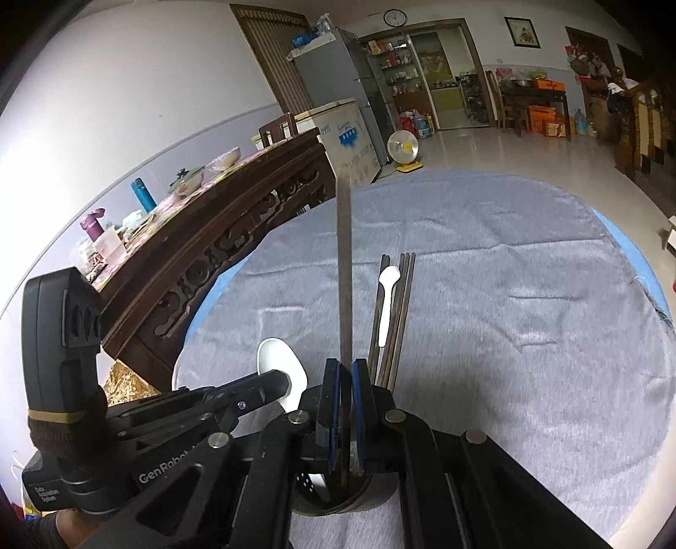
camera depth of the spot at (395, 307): 13.3 in
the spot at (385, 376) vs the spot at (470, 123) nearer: the spot at (385, 376)
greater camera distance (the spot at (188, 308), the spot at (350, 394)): the spot at (188, 308)
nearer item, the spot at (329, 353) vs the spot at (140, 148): the spot at (329, 353)
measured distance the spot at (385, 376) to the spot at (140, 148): 70.0 in
